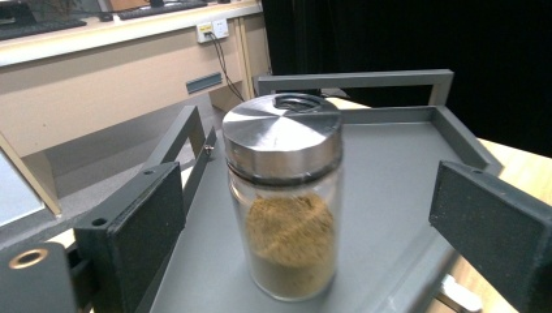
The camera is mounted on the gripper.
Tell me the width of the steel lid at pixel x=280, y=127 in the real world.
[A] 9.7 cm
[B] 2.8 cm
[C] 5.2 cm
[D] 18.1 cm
C
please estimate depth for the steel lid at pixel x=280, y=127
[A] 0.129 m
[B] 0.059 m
A
